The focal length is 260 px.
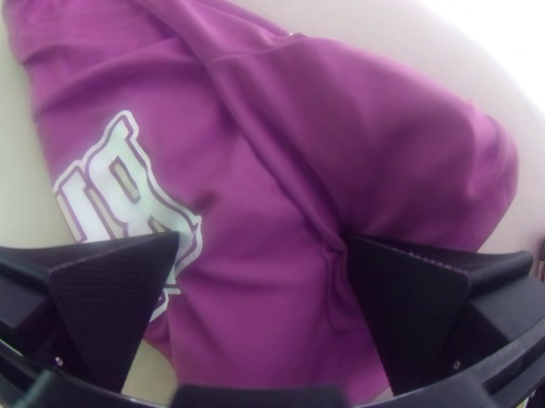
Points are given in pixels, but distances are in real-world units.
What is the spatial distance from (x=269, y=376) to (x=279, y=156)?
87mm

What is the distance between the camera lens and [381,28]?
0.472 ft

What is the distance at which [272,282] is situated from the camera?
92 mm

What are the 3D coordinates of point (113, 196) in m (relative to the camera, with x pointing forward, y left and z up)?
(0.105, 0.073, 0.002)

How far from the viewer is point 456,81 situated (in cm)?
14.2

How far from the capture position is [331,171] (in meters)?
0.092

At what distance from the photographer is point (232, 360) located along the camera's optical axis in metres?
0.084

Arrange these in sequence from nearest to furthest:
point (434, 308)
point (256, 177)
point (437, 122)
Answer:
1. point (434, 308)
2. point (437, 122)
3. point (256, 177)

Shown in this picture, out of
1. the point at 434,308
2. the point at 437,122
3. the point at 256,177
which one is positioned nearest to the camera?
the point at 434,308

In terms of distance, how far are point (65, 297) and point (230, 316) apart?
0.060m

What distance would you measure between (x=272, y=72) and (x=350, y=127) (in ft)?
0.129

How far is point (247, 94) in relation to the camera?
0.098 meters

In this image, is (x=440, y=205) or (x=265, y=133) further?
(x=265, y=133)

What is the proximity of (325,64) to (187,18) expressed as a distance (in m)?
0.082

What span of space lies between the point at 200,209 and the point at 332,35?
5.41 inches

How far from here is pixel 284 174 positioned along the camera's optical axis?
0.096 m

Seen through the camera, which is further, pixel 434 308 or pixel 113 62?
pixel 113 62

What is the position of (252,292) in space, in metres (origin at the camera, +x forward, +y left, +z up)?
(0.091, 0.007, -0.032)

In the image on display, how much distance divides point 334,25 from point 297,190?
127mm

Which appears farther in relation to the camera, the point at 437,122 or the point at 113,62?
the point at 113,62

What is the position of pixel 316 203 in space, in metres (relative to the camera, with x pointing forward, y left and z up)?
(0.097, -0.016, 0.000)

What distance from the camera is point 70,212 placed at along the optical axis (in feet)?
0.357

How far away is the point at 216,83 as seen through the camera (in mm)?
101
